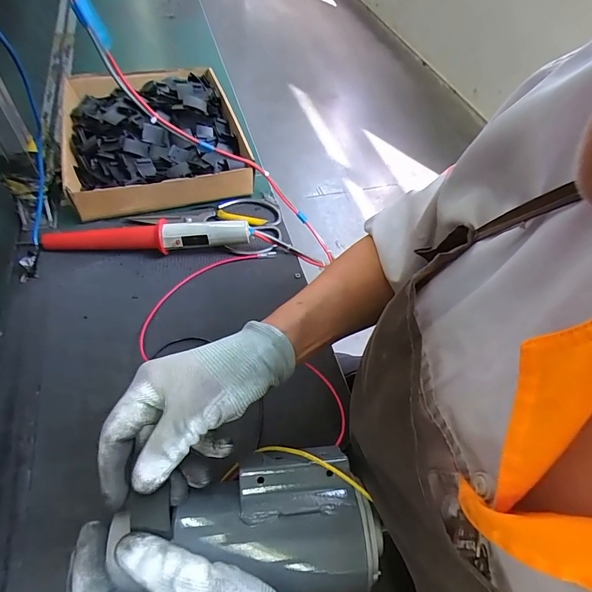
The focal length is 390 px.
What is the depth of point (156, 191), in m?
0.575
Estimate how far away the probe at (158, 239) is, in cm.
48.7
